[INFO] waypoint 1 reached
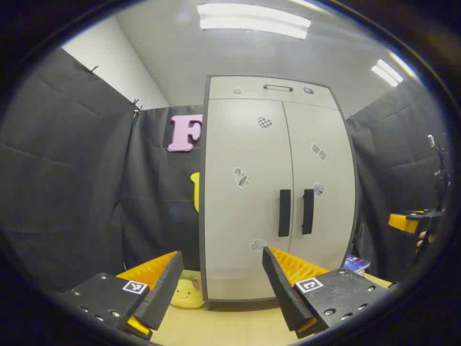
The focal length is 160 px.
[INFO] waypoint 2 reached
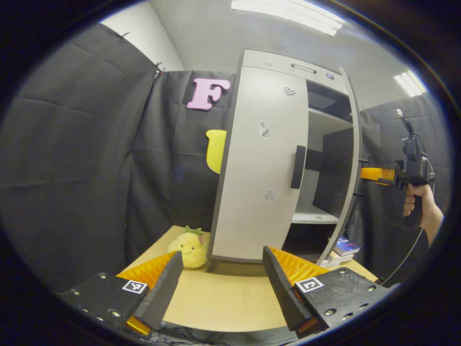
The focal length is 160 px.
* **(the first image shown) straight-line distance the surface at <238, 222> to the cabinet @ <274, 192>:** 0.149 m
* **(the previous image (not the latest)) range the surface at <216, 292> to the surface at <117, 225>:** 0.790 m
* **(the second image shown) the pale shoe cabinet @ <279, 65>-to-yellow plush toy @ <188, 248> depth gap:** 0.121 m
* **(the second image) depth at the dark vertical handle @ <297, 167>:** 0.459 m
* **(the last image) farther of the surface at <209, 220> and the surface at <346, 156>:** The surface at <209, 220>
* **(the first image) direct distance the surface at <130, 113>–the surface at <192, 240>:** 1.202 m
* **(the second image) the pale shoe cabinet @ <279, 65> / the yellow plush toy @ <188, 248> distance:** 0.970 m
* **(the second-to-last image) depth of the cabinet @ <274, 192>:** 0.442 m
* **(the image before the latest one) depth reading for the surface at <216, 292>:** 0.387 m
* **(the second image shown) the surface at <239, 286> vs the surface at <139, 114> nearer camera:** The surface at <239, 286>
